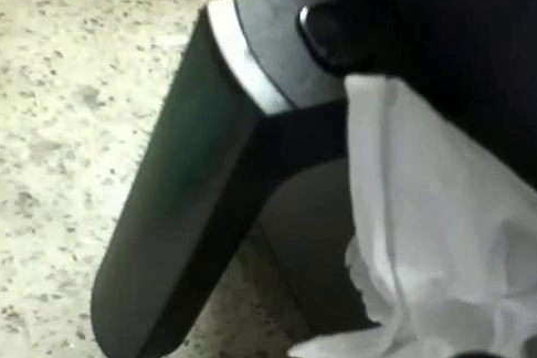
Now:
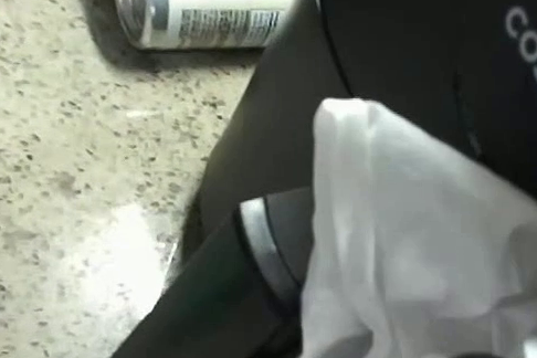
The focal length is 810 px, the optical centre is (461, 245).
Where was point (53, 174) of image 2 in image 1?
[77, 87]
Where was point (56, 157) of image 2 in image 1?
[80, 71]
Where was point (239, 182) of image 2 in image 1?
hidden
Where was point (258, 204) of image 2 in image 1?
[228, 13]
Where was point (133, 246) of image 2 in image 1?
hidden
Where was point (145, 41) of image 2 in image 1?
out of view
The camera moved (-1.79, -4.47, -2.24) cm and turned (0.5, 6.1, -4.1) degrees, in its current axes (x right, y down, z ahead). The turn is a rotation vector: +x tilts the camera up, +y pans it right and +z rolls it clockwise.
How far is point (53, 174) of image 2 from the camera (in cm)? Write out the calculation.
Same point in image 1: (77, 87)
Lens distortion: small
Without the rotation = (77, 87) rotated by (-0.5, -6.1, 4.1) degrees = (-21, 54)
Shift in y = 54 - 174 = -120 px
Pixels from centre = 54 - 245 = -191 px
Depth = (focal length · move down - pixels from centre · move ahead) / shift = (810 · (-4.47) - (-191) · (-2.24)) / (-120) = (-3620.7 - 427.84) / (-120) = -4048.54 / (-120) = 33.7 cm
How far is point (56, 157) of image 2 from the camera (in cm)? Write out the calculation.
Same point in image 1: (80, 71)
Lens distortion: small
Without the rotation = (80, 71) rotated by (-0.5, -6.1, 4.1) degrees = (-16, 37)
Shift in y = 37 - 157 = -120 px
Pixels from centre = 37 - 245 = -208 px
Depth = (focal length · move down - pixels from centre · move ahead) / shift = (810 · (-4.47) - (-208) · (-2.24)) / (-120) = (-3620.7 - 465.92) / (-120) = -4086.62 / (-120) = 34.1 cm
